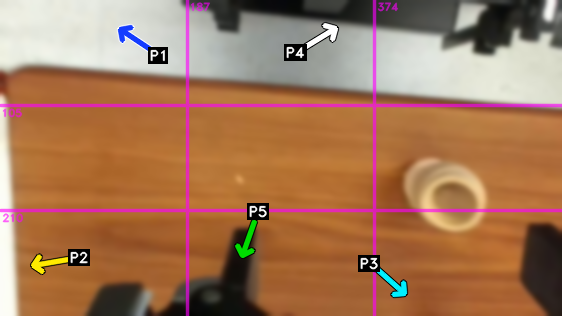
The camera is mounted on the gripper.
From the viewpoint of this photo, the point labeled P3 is 0.432 metres away.
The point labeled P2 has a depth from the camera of 0.432 metres.
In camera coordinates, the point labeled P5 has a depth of 0.136 metres.
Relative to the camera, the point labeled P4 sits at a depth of 1.163 metres.
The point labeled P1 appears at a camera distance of 1.163 metres.
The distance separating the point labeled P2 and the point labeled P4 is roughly 0.898 metres.
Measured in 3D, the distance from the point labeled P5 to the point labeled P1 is 1.131 metres.
